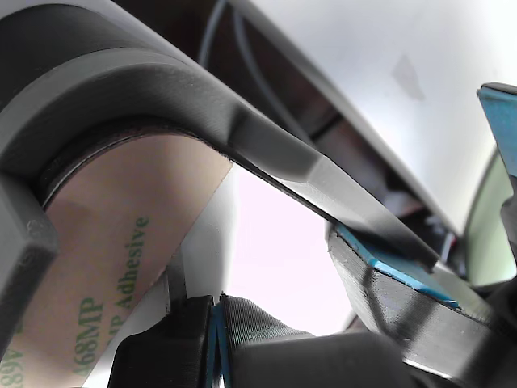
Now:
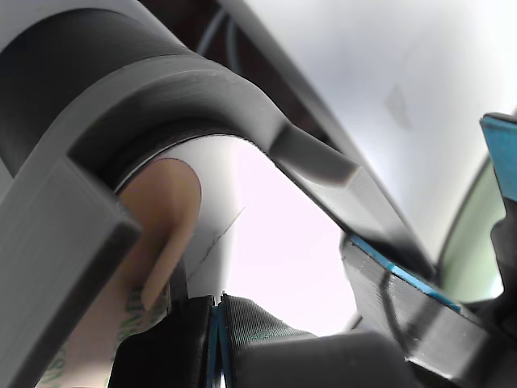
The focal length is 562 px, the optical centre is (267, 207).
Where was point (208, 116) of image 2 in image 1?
[147, 113]
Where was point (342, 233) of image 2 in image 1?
[327, 223]
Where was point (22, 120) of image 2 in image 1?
out of view
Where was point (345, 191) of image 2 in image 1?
[308, 185]
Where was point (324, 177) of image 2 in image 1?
[285, 169]
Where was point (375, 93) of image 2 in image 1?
[381, 64]
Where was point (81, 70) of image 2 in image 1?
[17, 76]
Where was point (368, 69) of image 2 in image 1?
[372, 40]
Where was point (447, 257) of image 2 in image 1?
[473, 227]
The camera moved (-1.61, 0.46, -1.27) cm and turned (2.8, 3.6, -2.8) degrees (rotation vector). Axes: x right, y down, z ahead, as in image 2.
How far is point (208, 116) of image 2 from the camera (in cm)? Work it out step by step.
Match in image 1: (147, 113)
Lens distortion: small
Without the rotation = (147, 113) rotated by (-2.8, -3.6, 2.8) degrees = (115, 133)
Disparity in x = 115 − 208 = -93 px
Pixels from centre = 115 − 267 = -152 px
Depth = (focal length × move right − pixels from centre × move ahead) ÷ disparity = (562 × (-1.61) − (-152) × (-1.27)) ÷ (-93) = (-904.82 − 193.04) ÷ (-93) = -1097.86 ÷ (-93) = 11.8 cm
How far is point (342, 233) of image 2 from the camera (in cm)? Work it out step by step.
Match in image 1: (327, 223)
Lens distortion: small
Without the rotation = (327, 223) rotated by (-2.8, -3.6, 2.8) degrees = (290, 252)
Disparity in x = 290 − 342 = -52 px
Pixels from centre = 290 − 267 = 23 px
Depth = (focal length × move right − pixels from centre × move ahead) ÷ disparity = (562 × (-1.61) − 23 × (-1.27)) ÷ (-52) = (-904.82 − (-29.21)) ÷ (-52) = -875.61 ÷ (-52) = 16.8 cm
